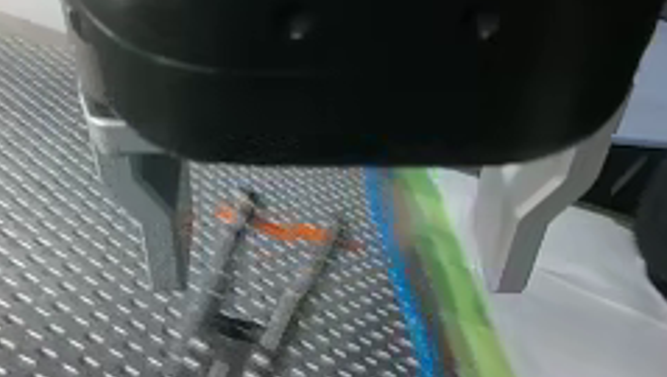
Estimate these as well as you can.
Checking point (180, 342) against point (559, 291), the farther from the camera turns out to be point (559, 291).
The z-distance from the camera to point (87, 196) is 21.5 inches.
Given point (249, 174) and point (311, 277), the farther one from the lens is point (249, 174).
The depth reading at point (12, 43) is 29.4 inches.
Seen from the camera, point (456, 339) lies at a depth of 22.0 inches.
